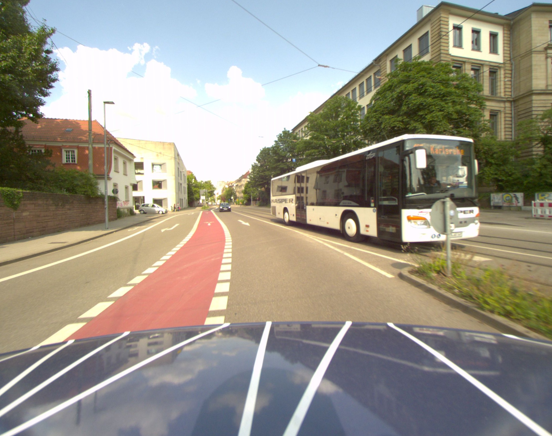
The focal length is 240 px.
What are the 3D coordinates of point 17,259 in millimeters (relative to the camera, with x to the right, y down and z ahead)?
(-8873, 1425, 7932)

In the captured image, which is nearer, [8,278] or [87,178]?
[8,278]

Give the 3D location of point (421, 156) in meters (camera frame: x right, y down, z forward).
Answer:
(3.18, -1.35, 5.20)

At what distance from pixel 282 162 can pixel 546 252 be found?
129 ft

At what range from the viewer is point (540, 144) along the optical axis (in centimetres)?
1942

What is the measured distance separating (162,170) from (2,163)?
34.6m

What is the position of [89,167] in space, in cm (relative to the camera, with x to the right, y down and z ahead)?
(-1669, -455, 2037)

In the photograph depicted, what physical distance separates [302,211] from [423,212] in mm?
6420

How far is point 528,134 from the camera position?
18826 millimetres

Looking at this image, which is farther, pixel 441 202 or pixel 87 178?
pixel 87 178

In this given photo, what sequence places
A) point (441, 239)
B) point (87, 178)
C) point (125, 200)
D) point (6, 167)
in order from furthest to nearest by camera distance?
point (125, 200)
point (87, 178)
point (6, 167)
point (441, 239)

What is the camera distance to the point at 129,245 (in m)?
10.5

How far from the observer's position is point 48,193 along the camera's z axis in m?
14.0

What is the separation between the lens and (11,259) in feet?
26.2

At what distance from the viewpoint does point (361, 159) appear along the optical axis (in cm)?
739

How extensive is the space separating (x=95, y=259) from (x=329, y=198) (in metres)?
8.91

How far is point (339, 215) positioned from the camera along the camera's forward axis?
8.73 m

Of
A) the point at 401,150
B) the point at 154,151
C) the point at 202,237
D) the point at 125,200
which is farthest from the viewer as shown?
the point at 154,151

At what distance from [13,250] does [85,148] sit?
1784 cm

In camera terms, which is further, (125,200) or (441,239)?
(125,200)

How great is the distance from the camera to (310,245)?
864 centimetres

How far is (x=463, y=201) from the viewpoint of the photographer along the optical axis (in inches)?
244

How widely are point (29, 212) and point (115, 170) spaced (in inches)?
641
